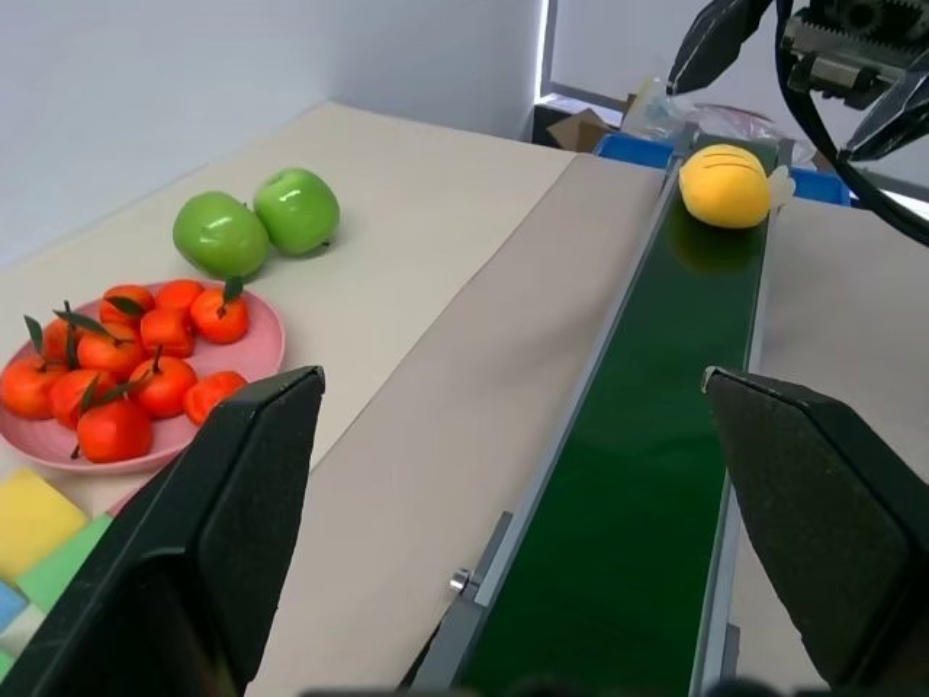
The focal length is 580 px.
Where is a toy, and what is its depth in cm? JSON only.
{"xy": [725, 183], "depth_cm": 43.6}
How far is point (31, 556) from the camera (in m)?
0.295
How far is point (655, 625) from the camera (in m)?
0.224
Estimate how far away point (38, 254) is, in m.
0.540
